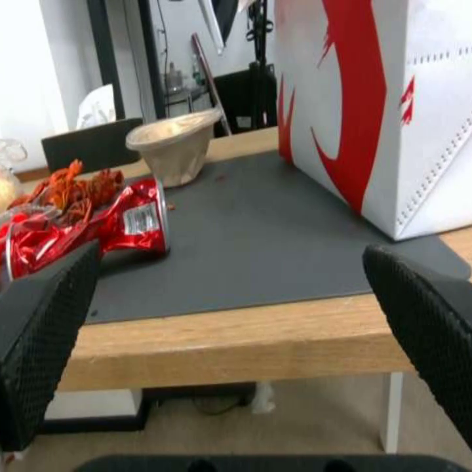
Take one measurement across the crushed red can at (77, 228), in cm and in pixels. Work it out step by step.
Actual size: about 13.7 cm
Edge pixels: (7, 241), (166, 213)
Size in pixels = sqrt((166 - 7)^2 + (241 - 213)^2) = 161 px
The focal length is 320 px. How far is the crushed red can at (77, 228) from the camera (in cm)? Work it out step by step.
Depth = focal length * actual size / size in pixels = 320 * 13.7 / 161 = 27.2 cm
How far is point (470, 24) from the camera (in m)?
0.21
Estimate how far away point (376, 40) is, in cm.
22.6
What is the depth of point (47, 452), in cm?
117.7
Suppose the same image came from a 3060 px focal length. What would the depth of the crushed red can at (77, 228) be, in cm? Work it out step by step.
Depth = focal length * actual size / size in pixels = 3060 * 13.7 / 161 = 260.4 cm
